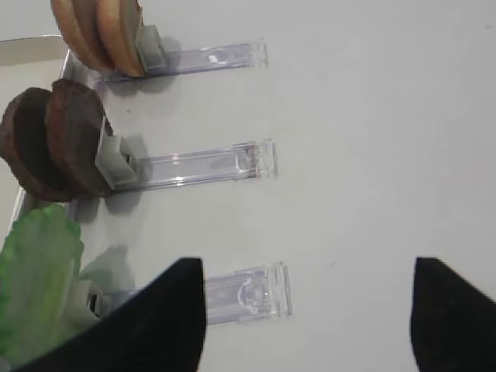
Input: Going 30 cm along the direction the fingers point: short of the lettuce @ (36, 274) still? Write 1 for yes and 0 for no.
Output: 0
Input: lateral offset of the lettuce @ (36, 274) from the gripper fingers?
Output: 15.4 cm to the left
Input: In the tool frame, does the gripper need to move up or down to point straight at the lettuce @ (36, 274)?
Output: down
